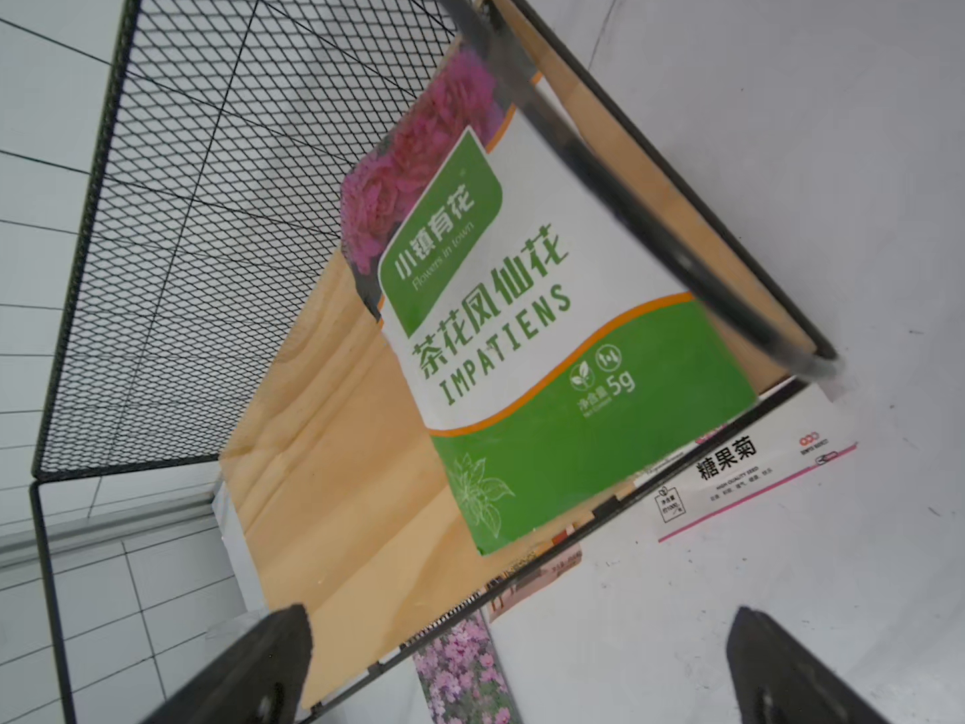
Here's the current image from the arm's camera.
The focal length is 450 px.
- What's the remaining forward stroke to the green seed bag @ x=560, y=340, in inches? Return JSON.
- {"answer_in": 2.6}
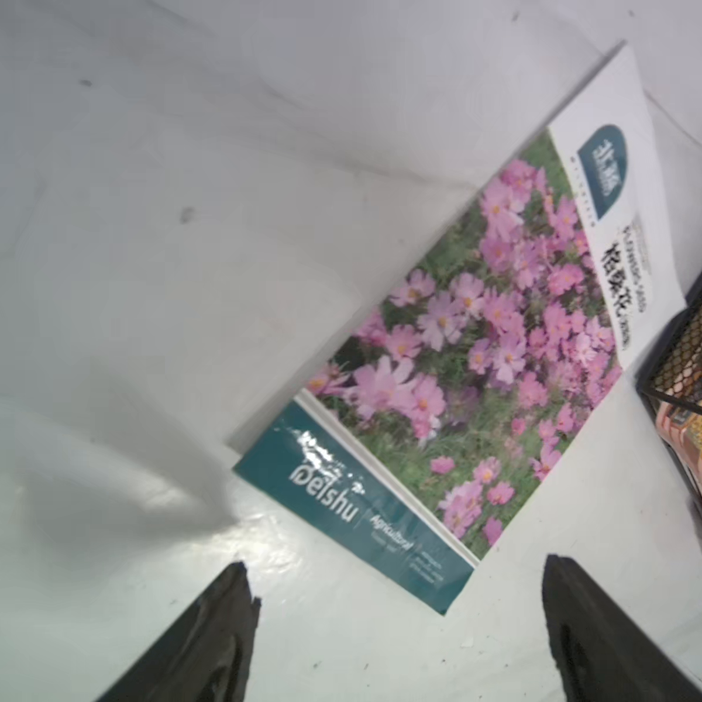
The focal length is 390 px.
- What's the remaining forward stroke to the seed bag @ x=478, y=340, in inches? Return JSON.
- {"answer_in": 2.2}
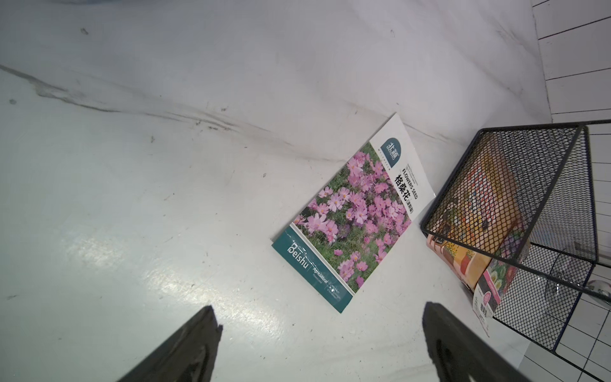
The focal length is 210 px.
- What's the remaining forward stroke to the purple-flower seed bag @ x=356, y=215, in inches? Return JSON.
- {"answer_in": 5.0}
